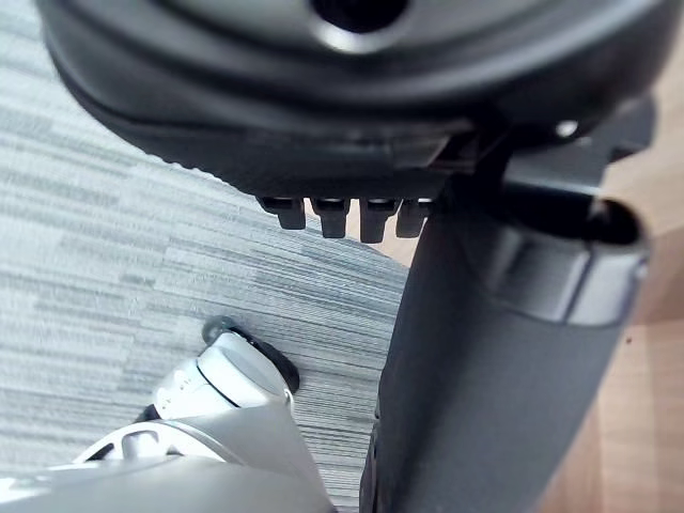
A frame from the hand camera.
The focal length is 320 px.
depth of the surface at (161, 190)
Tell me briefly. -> The depth of the surface at (161, 190) is 56.8 centimetres.
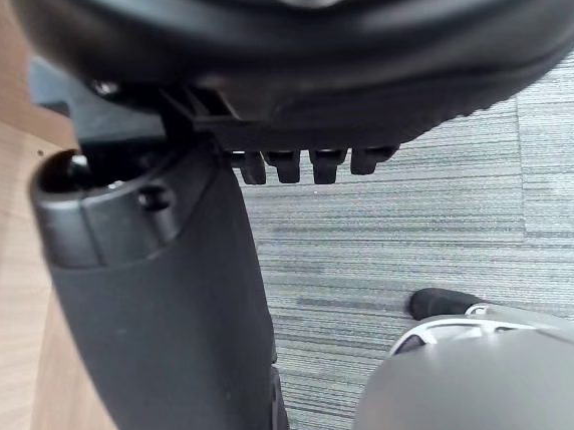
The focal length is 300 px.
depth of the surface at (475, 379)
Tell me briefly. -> The depth of the surface at (475, 379) is 11.1 centimetres.
